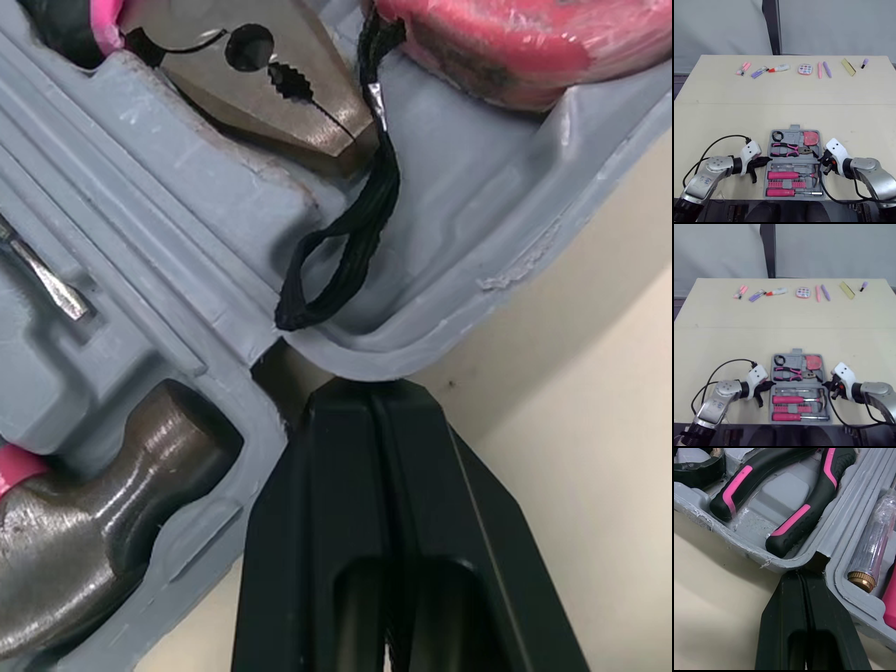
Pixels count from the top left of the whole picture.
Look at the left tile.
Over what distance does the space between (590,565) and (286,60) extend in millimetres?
100

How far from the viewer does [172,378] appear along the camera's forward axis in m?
0.101

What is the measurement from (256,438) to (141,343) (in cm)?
3.0

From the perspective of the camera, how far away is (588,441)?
9.5 centimetres

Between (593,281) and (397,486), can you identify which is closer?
(397,486)

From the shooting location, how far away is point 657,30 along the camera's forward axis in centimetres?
8.4

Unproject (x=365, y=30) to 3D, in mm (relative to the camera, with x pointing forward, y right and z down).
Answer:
(101, 5, -55)

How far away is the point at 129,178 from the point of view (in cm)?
10.3

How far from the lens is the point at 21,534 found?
97 mm

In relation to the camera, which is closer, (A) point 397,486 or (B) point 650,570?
(A) point 397,486

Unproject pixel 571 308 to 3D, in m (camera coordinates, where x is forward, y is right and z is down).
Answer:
(0.097, 0.040, -0.005)

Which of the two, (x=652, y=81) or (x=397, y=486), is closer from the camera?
(x=397, y=486)

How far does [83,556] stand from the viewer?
94mm

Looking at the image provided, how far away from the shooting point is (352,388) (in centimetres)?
9.0

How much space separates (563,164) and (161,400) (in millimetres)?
76

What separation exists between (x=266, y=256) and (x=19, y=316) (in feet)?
0.163

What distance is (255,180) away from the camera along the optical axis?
100 millimetres
